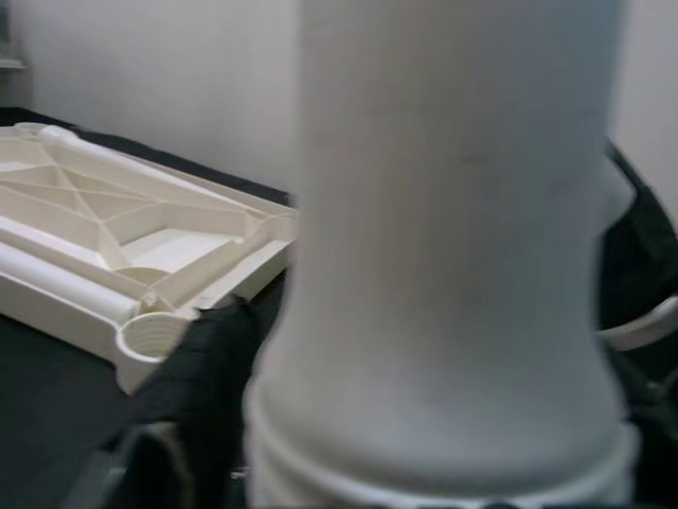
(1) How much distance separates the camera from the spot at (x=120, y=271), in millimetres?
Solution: 352
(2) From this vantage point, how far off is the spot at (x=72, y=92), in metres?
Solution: 0.839
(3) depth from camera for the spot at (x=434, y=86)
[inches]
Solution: 2.6
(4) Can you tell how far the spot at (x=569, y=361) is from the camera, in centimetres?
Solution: 7.1
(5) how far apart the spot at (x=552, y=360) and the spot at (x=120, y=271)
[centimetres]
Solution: 35.5
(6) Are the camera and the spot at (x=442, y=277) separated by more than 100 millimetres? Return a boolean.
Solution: false
